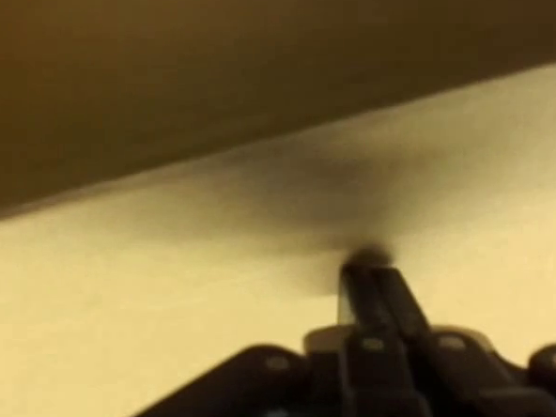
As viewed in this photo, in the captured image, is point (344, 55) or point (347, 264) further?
point (347, 264)

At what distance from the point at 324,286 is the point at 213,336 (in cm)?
3.4

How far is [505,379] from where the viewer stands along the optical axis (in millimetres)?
117

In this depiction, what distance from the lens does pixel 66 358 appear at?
0.597 ft

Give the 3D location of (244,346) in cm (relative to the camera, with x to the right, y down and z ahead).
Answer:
(-0.9, 3.8, 19.0)

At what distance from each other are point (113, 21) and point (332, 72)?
0.053m

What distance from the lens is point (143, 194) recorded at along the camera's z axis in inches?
5.34

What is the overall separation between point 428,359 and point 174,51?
0.081 m

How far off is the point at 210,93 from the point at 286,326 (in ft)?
0.242

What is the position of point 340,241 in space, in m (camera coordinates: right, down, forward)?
(0.014, 0.008, 0.159)

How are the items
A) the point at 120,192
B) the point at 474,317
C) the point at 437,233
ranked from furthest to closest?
the point at 474,317
the point at 437,233
the point at 120,192

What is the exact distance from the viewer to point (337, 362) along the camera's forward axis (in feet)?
0.424

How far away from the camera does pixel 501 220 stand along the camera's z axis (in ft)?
0.526

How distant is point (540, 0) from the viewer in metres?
0.132

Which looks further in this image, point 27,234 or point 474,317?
point 474,317

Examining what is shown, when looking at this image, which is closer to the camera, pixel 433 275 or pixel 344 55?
pixel 344 55

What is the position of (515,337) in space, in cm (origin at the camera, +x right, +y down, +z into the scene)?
(7.1, 3.9, 21.0)

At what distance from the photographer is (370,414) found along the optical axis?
0.099 metres

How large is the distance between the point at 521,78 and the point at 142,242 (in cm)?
8.2

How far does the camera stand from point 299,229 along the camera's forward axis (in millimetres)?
153

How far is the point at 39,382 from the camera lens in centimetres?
19.0

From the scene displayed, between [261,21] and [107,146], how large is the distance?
41mm

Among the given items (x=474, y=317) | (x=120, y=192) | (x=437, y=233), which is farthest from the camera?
(x=474, y=317)
